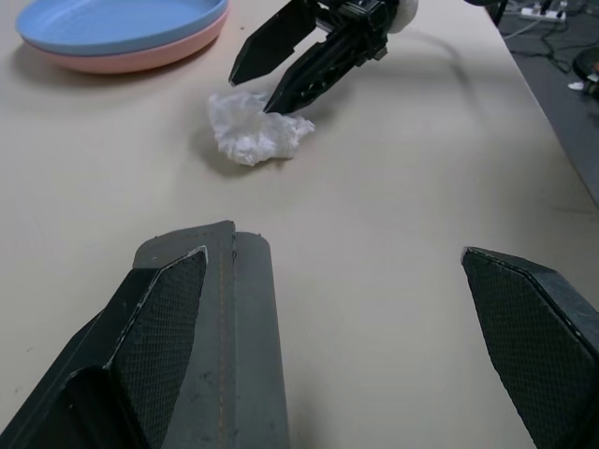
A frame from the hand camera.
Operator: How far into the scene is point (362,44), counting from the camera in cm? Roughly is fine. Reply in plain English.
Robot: In this image, the depth of point (362,44) is roughly 24 cm.
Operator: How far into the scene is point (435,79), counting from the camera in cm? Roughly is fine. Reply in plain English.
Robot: In this image, the depth of point (435,79) is roughly 30 cm.
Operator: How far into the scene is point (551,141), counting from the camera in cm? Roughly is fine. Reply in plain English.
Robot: In this image, the depth of point (551,141) is roughly 25 cm.
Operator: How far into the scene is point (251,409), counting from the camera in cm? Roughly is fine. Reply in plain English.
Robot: In this image, the depth of point (251,409) is roughly 12 cm.
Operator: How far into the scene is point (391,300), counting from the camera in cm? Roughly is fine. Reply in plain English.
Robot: In this image, the depth of point (391,300) is roughly 17 cm.
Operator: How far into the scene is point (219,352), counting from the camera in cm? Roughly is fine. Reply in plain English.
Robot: In this image, the depth of point (219,352) is roughly 13 cm.
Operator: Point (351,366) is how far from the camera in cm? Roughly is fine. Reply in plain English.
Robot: Point (351,366) has a depth from the camera of 16 cm.
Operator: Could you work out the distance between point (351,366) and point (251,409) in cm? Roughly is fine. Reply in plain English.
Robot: The 3D distance between point (351,366) and point (251,409) comes to 5 cm.
